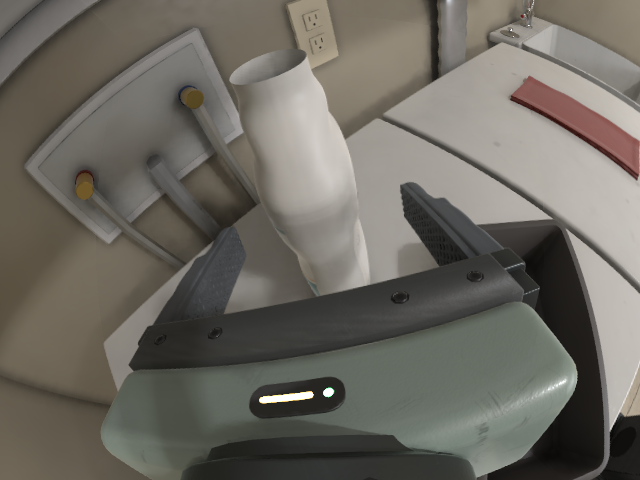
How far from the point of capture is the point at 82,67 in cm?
18.9

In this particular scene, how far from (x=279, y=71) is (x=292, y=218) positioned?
0.095m

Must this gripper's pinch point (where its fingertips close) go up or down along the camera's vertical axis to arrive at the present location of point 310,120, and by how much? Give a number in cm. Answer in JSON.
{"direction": "up", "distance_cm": 5.0}

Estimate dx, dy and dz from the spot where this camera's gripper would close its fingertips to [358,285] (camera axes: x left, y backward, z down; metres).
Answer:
(-0.035, -0.069, 0.053)

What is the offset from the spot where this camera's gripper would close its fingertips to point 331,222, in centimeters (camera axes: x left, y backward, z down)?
(-0.7, 1.8, 0.2)

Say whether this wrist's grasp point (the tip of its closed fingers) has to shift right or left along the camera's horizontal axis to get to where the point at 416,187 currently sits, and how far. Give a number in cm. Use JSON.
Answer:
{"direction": "right", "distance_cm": 5.7}

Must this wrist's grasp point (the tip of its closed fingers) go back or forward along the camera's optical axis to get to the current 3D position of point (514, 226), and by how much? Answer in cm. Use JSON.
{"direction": "forward", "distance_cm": 4.2}

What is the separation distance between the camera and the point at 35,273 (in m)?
0.259

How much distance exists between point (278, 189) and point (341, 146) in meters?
0.047

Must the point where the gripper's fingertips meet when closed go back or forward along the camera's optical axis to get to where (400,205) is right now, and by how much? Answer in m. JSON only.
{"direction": "forward", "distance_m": 0.168}

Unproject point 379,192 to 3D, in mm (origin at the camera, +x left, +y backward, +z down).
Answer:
(-79, -372, -63)

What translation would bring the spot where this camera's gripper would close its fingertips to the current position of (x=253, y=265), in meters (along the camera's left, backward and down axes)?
(0.084, -0.168, 0.044)

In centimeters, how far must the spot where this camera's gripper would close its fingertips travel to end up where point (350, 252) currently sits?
4.7

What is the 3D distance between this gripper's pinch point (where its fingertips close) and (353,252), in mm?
53

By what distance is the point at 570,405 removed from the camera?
0.161m

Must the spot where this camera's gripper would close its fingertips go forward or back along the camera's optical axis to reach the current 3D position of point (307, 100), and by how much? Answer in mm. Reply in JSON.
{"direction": "back", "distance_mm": 49}

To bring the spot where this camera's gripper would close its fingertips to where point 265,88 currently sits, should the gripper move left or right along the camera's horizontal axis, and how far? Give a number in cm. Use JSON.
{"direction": "left", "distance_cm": 2.6}

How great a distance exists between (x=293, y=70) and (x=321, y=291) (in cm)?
18.3

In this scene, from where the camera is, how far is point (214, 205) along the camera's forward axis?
432mm

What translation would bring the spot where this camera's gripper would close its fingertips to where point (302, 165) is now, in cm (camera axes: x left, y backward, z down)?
(0.9, 4.0, -2.7)
